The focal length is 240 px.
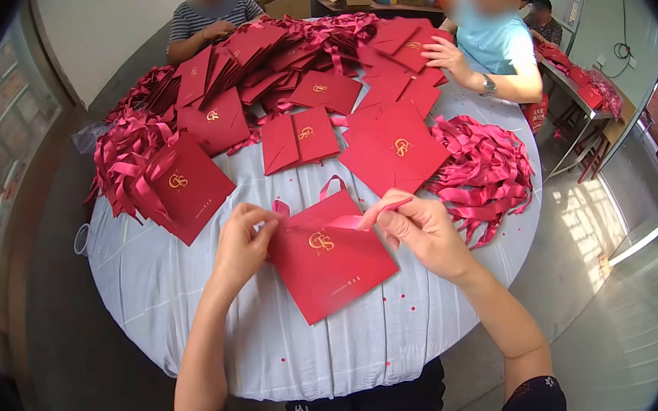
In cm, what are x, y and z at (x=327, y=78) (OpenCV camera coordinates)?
(-0.6, -31.6, 54.8)

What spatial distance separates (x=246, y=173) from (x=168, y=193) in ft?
0.50

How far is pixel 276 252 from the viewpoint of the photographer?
1.041ft

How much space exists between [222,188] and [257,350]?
27.6 cm

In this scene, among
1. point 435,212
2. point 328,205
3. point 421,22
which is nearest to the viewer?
point 435,212

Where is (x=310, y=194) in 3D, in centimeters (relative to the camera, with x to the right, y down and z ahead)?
(-3.1, -1.9, 39.9)

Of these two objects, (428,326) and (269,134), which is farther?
(269,134)

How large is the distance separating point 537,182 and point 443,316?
358 millimetres

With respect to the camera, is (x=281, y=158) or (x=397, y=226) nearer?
(x=397, y=226)

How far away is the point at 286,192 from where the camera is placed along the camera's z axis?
403 millimetres

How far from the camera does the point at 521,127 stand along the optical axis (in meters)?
0.45

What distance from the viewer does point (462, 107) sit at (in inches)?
19.30

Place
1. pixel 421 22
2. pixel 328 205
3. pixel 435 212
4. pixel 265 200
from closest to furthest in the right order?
pixel 435 212 < pixel 328 205 < pixel 265 200 < pixel 421 22

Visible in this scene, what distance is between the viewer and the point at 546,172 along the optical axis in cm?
113.9

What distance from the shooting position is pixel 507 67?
53.4 centimetres

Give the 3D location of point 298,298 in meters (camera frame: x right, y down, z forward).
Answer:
(-0.040, 0.119, 0.297)

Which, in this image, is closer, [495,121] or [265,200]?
[265,200]

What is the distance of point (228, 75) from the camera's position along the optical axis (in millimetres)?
454

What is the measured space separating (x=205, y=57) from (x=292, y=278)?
1.748ft

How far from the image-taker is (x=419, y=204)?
0.701 ft

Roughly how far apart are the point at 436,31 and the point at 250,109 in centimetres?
50.3

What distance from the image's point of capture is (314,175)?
1.390 feet

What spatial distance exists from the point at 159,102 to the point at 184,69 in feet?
0.42
